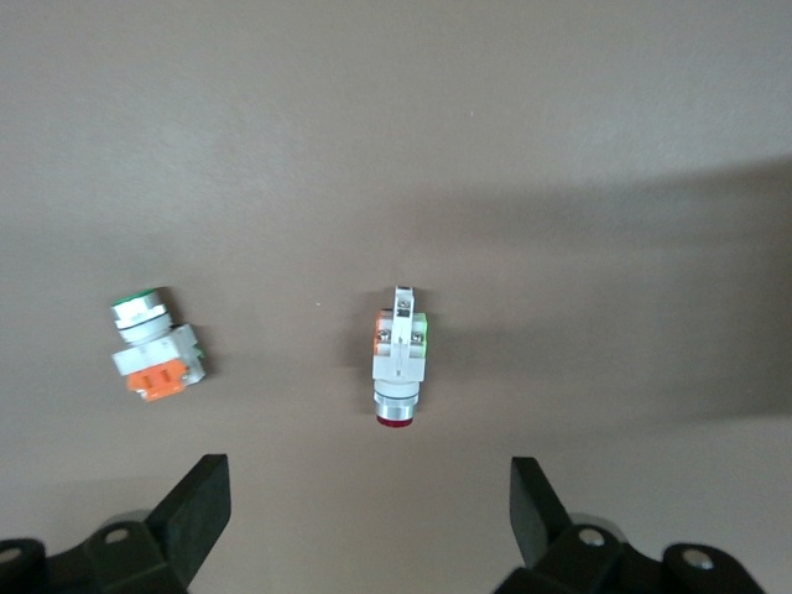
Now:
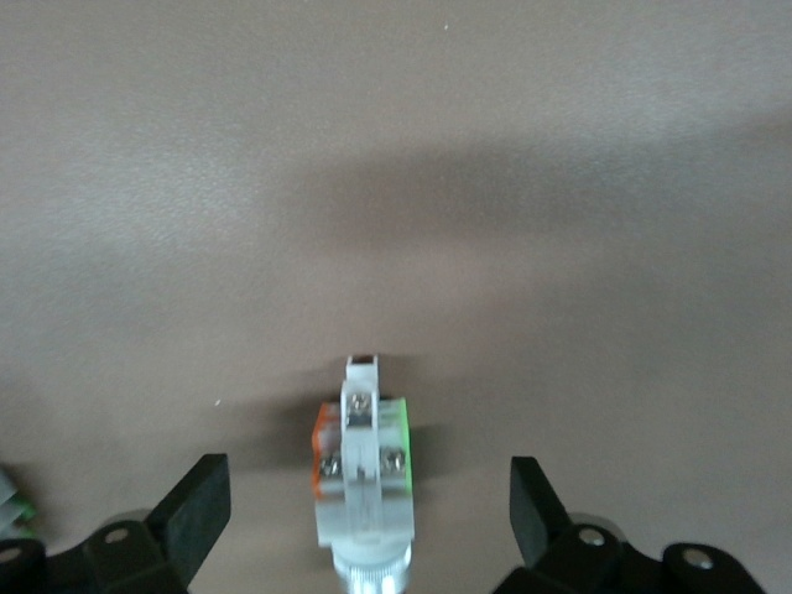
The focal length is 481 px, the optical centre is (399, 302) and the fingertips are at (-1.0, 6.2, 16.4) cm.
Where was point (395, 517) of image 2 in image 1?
[414, 368]
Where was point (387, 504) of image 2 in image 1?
[412, 359]
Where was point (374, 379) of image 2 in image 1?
[411, 297]
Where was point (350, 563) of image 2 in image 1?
[385, 395]
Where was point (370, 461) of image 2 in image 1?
[406, 336]
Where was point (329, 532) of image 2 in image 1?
[379, 372]
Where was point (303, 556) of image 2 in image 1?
[353, 402]
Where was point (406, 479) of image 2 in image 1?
[423, 348]
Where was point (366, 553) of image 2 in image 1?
[395, 389]
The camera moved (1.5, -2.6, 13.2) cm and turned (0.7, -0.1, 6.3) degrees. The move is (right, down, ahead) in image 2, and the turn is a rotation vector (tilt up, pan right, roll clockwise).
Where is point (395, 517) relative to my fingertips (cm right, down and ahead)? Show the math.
In image 1: (414, 368)
Lens distortion: small
With the camera's turn undone = (414, 368) rotated by (-0.7, 0.1, -6.3) degrees = (422, 372)
Disparity in y = 372 - 517 = -145 px
Pixels from centre = 372 - 302 = 70 px
Depth = (focal length * move down - pixels from centre * move ahead) / disparity = (481 * (-2.6) - 70 * 13.2) / (-145) = (-1250.6 - 924) / (-145) = -2174.6 / (-145) = 15.0 cm
Right of the camera = (x - centre x) * depth / focal length = (395 - 399) * 15.0 / 481 = -0.1 cm
Down from the camera = (y - centre y) * depth / focal length = (517 - 302) * 15.0 / 481 = 6.7 cm
Offset = (right, down, depth) - fingertips = (-0.1, 6.7, 15.0) - (-1.0, 6.2, 16.4) = (0.9, 0.5, -1.4) cm
Would the fingertips close on that exact spot? yes
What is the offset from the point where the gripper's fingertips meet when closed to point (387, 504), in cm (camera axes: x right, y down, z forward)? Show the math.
In image 1: (412, 359)
Lens distortion: small
With the camera's turn undone = (412, 359) rotated by (-0.7, 0.1, -6.3) degrees = (419, 363)
Disparity in y = 363 - 504 = -141 px
Pixels from centre = 363 - 302 = 61 px
Depth = (focal length * move down - pixels from centre * move ahead) / disparity = (481 * (-2.6) - 61 * 13.2) / (-141) = (-1250.6 - 805.2) / (-141) = -2055.8 / (-141) = 14.6 cm
Right of the camera = (x - centre x) * depth / focal length = (387 - 399) * 14.6 / 481 = -0.4 cm
Down from the camera = (y - centre y) * depth / focal length = (504 - 302) * 14.6 / 481 = 6.1 cm
Offset = (right, down, depth) - fingertips = (-0.4, 6.1, 14.6) - (-1.0, 6.2, 16.4) = (0.6, -0.1, -1.8) cm
Would the fingertips close on that exact spot? yes
